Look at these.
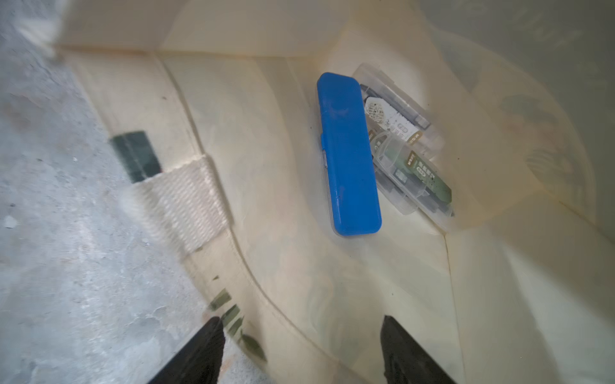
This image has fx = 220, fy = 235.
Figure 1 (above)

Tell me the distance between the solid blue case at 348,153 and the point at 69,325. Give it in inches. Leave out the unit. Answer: 9.8
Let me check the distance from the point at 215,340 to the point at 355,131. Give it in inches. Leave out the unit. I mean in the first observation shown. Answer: 7.8
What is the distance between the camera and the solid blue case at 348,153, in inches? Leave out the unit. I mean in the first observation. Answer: 8.3
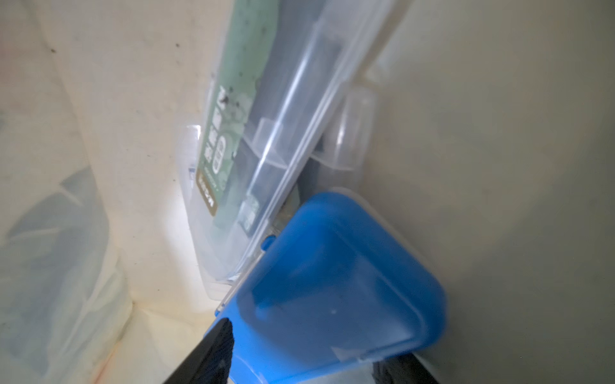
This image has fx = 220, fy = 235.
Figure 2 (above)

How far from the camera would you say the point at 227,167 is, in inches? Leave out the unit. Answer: 4.0
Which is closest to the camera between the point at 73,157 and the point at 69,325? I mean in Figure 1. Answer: point at 69,325
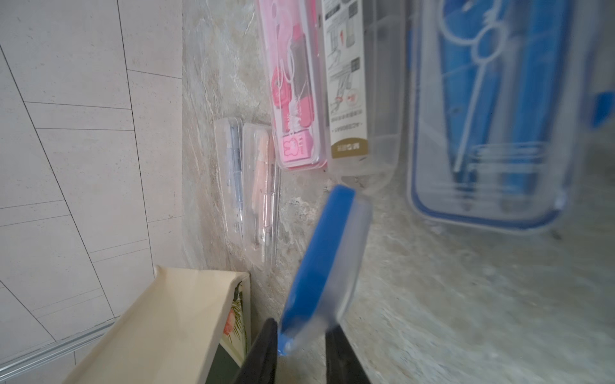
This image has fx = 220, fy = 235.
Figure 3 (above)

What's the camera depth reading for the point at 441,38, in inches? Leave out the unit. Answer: 3.2
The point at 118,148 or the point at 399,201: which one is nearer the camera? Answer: point at 399,201
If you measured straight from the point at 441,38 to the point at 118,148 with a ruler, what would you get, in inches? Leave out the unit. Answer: 19.8
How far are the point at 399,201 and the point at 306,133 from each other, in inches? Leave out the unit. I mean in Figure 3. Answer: 2.8
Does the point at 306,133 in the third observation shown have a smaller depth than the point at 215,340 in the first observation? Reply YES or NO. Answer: NO
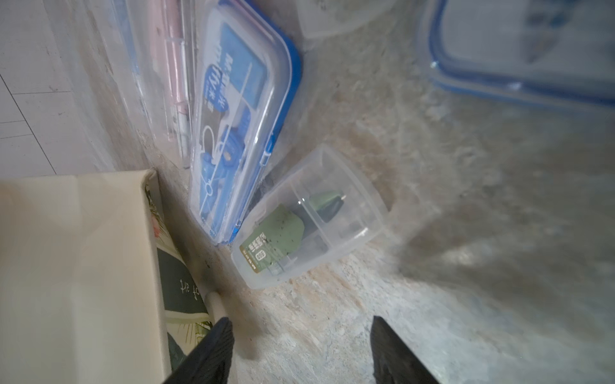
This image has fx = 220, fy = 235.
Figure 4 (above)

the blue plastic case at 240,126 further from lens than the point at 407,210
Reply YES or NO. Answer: YES
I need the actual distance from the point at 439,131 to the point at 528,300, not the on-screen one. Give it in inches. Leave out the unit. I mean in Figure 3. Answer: 2.9
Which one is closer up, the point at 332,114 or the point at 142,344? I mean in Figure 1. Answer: point at 142,344
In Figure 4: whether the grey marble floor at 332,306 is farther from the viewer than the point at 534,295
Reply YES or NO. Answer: YES
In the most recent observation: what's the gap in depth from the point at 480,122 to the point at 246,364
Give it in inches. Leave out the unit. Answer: 11.7
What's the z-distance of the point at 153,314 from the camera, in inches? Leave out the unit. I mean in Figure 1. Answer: 6.6
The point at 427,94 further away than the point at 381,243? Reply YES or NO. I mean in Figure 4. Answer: NO
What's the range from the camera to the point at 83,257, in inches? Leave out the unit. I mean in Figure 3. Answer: 20.1
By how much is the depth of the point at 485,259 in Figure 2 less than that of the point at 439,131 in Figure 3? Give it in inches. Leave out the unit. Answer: 1.1
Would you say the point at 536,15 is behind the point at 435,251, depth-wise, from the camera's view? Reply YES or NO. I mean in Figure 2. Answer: NO
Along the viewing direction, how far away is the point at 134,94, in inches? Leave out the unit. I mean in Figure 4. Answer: 8.3
